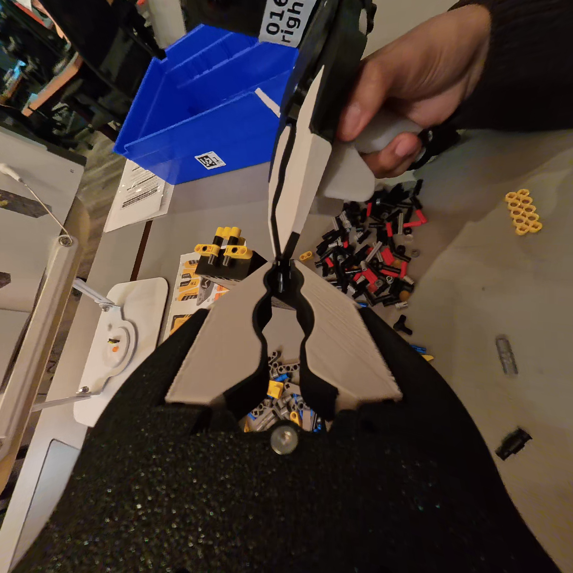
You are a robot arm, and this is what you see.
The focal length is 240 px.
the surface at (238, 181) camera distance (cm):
38.3
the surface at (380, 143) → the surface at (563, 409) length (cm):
21.5
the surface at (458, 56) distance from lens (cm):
15.4
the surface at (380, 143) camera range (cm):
17.0
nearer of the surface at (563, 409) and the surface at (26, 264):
surface at (563, 409)
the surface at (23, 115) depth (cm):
212.2
